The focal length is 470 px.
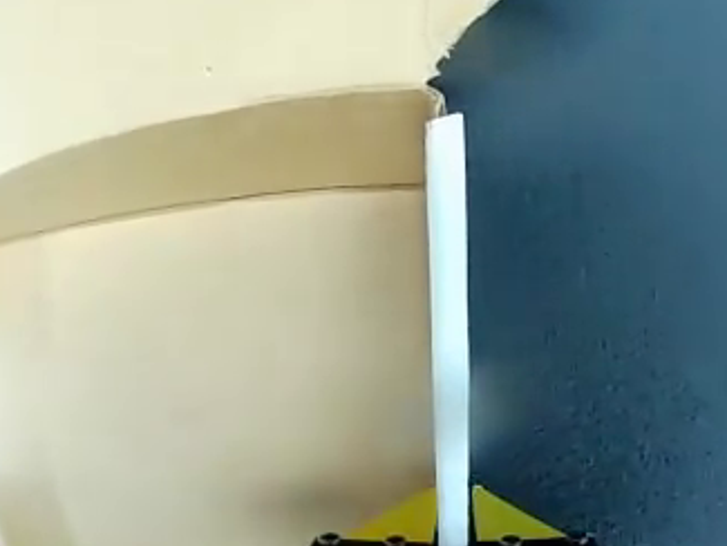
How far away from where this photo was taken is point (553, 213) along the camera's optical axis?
0.107 metres

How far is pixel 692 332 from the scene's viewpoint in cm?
9.6

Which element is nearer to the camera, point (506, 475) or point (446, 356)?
point (446, 356)

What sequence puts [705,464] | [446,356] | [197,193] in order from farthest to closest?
[197,193]
[705,464]
[446,356]

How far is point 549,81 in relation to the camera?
0.111 m

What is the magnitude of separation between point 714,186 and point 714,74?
0.038m

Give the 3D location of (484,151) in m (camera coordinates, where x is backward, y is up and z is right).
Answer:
(-0.112, 0.031, 0.029)

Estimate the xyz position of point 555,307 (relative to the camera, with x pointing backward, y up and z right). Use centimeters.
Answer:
(-10.4, -0.8, 4.5)

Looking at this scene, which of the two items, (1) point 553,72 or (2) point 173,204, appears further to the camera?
(2) point 173,204

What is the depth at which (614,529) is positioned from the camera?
0.310 feet

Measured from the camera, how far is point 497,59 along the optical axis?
0.114 m

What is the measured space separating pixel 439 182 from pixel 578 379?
0.204 ft

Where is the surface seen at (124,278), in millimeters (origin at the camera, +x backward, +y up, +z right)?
(-143, 0, -80)

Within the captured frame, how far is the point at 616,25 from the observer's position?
109mm

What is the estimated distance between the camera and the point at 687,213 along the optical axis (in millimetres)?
100

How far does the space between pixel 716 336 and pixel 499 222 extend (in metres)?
0.065

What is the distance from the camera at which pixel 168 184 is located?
4.91 inches

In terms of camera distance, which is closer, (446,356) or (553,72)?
(446,356)

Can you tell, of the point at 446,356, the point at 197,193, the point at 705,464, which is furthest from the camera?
the point at 197,193

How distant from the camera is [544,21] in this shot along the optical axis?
0.370ft

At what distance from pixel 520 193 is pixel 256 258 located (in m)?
0.075

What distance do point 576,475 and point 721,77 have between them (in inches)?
4.84
